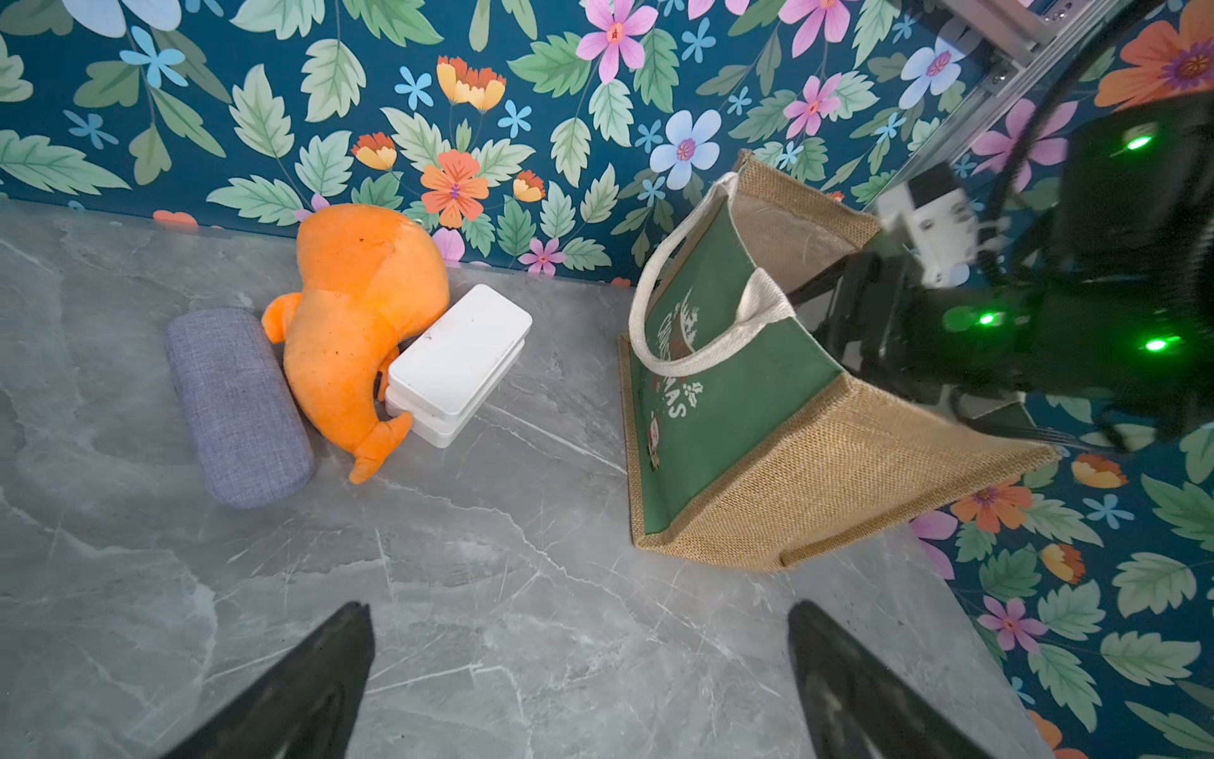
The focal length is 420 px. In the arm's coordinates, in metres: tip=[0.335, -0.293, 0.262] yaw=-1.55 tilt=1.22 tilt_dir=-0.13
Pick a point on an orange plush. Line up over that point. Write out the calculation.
Orange plush: at (360, 308)
Where the gripper would land: (435, 724)
Gap right in the image ~ -0.121 m
Gap up in the image ~ 0.237 m
Image right, in the arm's axes = (cos(yaw), sin(yaw)) = (cos(-1.55), sin(-1.55)) = (0.021, -1.000)
Image up, in the arm's axes = (-sin(yaw), cos(yaw)) = (1.000, 0.021)
Move = gap right * image right + gap up * image up = -0.121 * (0.021, -1.000) + 0.237 * (1.000, 0.021) = (0.234, 0.126) m
Goal = tip + move = (0.335, -0.293) + (0.234, 0.126) = (0.569, -0.167) m
Length of the move = sqrt(0.234**2 + 0.126**2) = 0.266 m
Already lined up (within 0.02 m)? 0.266 >= 0.02, so no
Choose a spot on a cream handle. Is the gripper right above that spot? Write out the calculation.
Cream handle: at (762, 299)
Where the gripper would land: (435, 724)
Gap right in the image ~ 0.124 m
Gap up in the image ~ 0.183 m
Image right, in the arm's axes = (cos(yaw), sin(yaw)) = (cos(-1.55), sin(-1.55)) = (0.021, -1.000)
Image up, in the arm's axes = (-sin(yaw), cos(yaw)) = (1.000, 0.021)
Move = gap right * image right + gap up * image up = 0.124 * (0.021, -1.000) + 0.183 * (1.000, 0.021) = (0.186, -0.120) m
Goal = tip + move = (0.335, -0.293) + (0.186, -0.120) = (0.521, -0.413) m
Length of the move = sqrt(0.186**2 + (-0.120)**2) = 0.221 m
Lined up (within 0.02 m)? 0.221 >= 0.02, so no
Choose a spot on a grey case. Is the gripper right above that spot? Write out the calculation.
Grey case: at (237, 407)
Where the gripper would land: (435, 724)
Gap right in the image ~ -0.172 m
Gap up in the image ~ 0.155 m
Image right, in the arm's axes = (cos(yaw), sin(yaw)) = (cos(-1.55), sin(-1.55)) = (0.021, -1.000)
Image up, in the arm's axes = (-sin(yaw), cos(yaw)) = (1.000, 0.021)
Move = gap right * image right + gap up * image up = -0.172 * (0.021, -1.000) + 0.155 * (1.000, 0.021) = (0.151, 0.175) m
Goal = tip + move = (0.335, -0.293) + (0.151, 0.175) = (0.486, -0.118) m
Length of the move = sqrt(0.151**2 + 0.175**2) = 0.231 m
Lined up (within 0.02 m)? 0.231 >= 0.02, so no
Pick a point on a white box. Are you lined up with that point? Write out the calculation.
White box: at (459, 354)
Where the gripper would land: (435, 724)
Gap right in the image ~ -0.041 m (measured in the arm's xy plane; from this camera angle, the point appears right of the landing spot)
Gap up in the image ~ 0.231 m
Image right, in the arm's axes = (cos(yaw), sin(yaw)) = (cos(-1.55), sin(-1.55)) = (0.021, -1.000)
Image up, in the arm's axes = (-sin(yaw), cos(yaw)) = (1.000, 0.021)
Move = gap right * image right + gap up * image up = -0.041 * (0.021, -1.000) + 0.231 * (1.000, 0.021) = (0.230, 0.046) m
Goal = tip + move = (0.335, -0.293) + (0.230, 0.046) = (0.565, -0.247) m
Length of the move = sqrt(0.230**2 + 0.046**2) = 0.235 m
Lined up (within 0.02 m)? 0.235 >= 0.02, so no
